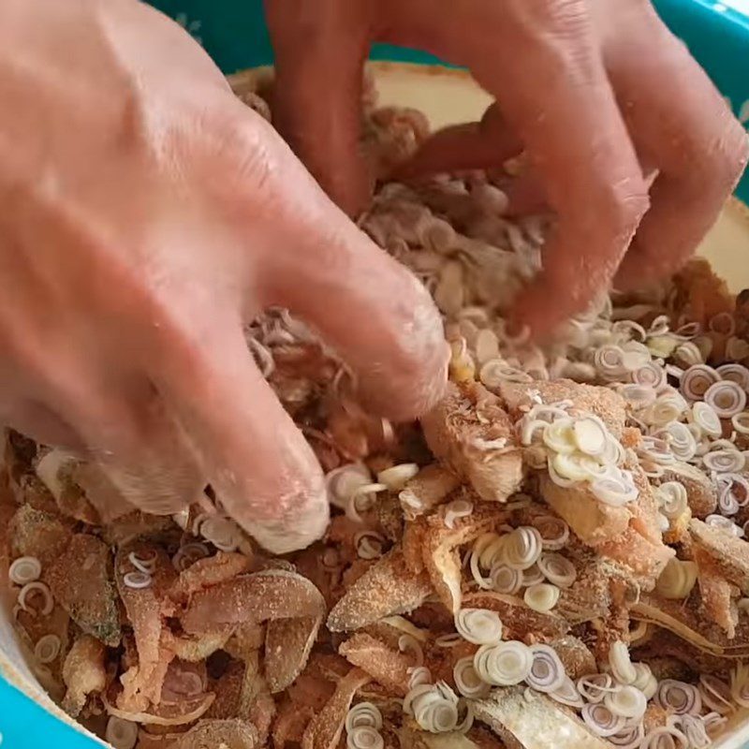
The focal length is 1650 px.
**Is the surface at (158, 187) further away from the camera than the surface at (415, 523)?**
No

**What's the z-distance of the lemongrass slice at (504, 663) from the camera?**
33.9 centimeters

**Does the gap between the lens and the surface at (287, 524) exceed 71 centimeters?**
No

**Please tell me the depth of the surface at (705, 440) as seen from the camera.**
39.3 centimeters

**Give an estimate of the distance between the surface at (705, 440) and the lemongrass slice at (504, 663).**
8.7 centimeters

